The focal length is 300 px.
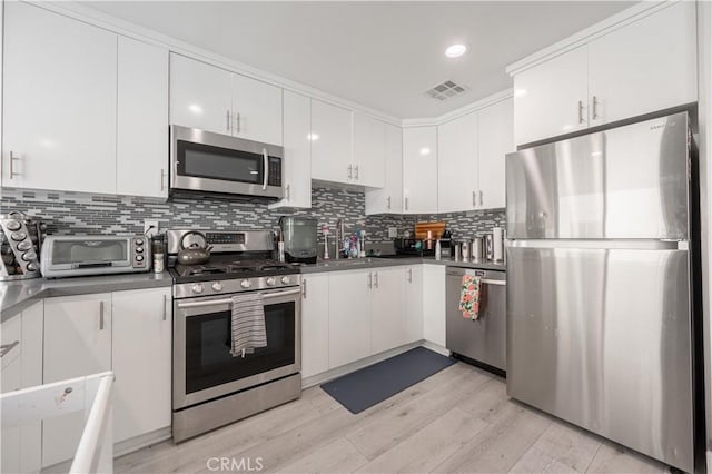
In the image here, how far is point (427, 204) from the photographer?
10.5ft

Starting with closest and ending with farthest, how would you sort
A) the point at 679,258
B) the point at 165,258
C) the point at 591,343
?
the point at 679,258, the point at 591,343, the point at 165,258

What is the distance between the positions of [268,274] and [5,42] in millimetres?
1779

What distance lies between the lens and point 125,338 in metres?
1.54

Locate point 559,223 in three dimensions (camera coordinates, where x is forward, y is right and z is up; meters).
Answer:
(1.77, 1.21, 0.08)

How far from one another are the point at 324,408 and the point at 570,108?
2.53 meters

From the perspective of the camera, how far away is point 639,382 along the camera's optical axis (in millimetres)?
1518

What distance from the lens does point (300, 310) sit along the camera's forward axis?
2.12m

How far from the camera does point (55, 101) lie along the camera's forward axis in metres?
1.62

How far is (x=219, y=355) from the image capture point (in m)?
1.78

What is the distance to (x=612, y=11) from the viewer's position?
5.58ft

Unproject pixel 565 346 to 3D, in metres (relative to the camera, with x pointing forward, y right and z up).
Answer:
(1.76, 1.24, -0.65)

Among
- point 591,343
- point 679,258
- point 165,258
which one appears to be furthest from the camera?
point 165,258

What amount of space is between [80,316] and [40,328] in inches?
5.3

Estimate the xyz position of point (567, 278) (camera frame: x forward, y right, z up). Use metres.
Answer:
(1.75, 1.24, -0.24)

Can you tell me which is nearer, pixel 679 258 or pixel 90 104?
pixel 679 258

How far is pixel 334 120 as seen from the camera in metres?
2.70

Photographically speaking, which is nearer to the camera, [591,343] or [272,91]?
[591,343]

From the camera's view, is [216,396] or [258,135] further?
[258,135]

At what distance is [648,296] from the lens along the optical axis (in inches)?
58.5

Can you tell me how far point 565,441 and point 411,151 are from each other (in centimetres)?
267

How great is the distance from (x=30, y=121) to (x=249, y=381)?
6.13 ft

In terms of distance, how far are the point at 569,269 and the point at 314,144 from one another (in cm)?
206
